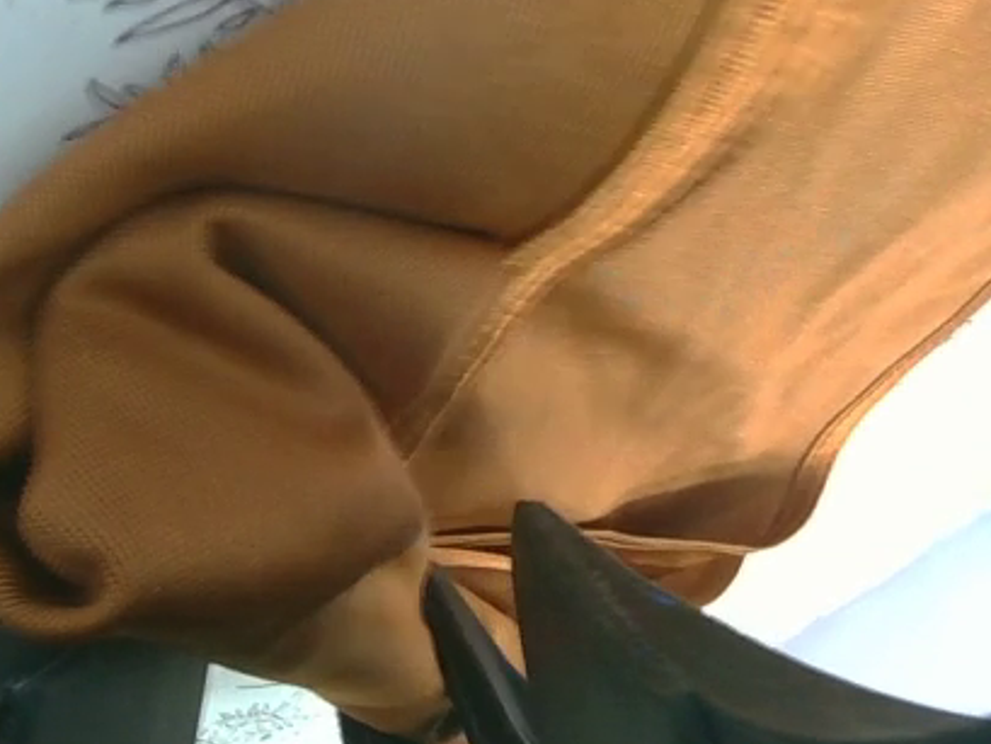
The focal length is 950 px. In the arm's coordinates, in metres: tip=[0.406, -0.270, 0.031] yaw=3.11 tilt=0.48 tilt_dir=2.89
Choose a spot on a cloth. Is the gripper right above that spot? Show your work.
Cloth: pixel (597, 197)
Going straight down, the gripper lands at: (362, 516)
Offset right in the image ≈ 0.035 m
Offset up in the image ≈ 0.049 m
Image right, in the arm's axes = (cos(yaw), sin(yaw)) = (cos(3.11), sin(3.11)) = (-1.000, 0.032)
Image up, in the arm's axes = (-sin(yaw), cos(yaw)) = (-0.032, -1.000)
Move = offset right * image right + offset up * image up = 0.035 * (-1.000, 0.032) + 0.049 * (-0.032, -1.000) = (-0.037, -0.048) m
Target = tip + move = (0.406, -0.270) + (-0.037, -0.048) = (0.369, -0.318) m
Distance to move = sqrt((-0.037)^2 + (-0.048)^2) = 0.061 m
Lined up (within 0.02 m)? 0.061 >= 0.02, so no
